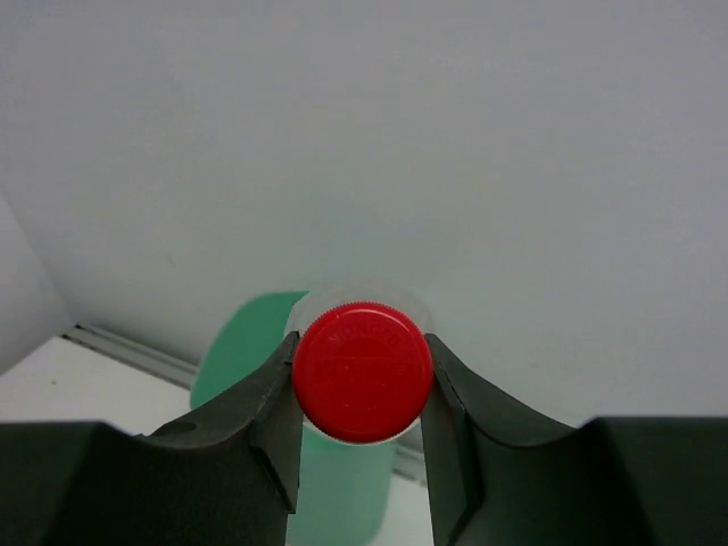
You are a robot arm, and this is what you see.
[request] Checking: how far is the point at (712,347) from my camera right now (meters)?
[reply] 0.420 meters
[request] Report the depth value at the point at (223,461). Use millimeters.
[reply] 58 millimeters
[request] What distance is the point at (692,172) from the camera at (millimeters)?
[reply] 349 millimeters
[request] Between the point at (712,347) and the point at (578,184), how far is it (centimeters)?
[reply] 20.8 centimeters
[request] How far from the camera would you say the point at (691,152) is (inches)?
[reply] 13.5 inches
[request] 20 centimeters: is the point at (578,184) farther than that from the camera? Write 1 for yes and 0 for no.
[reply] 1
